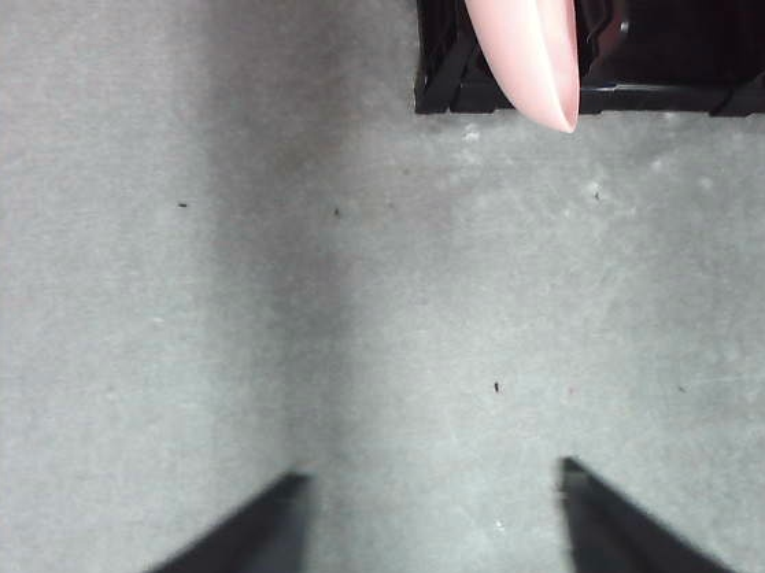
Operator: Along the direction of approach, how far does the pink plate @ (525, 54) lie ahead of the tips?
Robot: 12.6 cm
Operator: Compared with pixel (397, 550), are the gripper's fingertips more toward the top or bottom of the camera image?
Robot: top
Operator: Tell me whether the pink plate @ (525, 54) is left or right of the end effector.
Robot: right
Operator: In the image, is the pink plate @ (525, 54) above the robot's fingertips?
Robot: yes
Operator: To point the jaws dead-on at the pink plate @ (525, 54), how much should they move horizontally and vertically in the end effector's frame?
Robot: 2.9 cm right, then 8.4 cm up
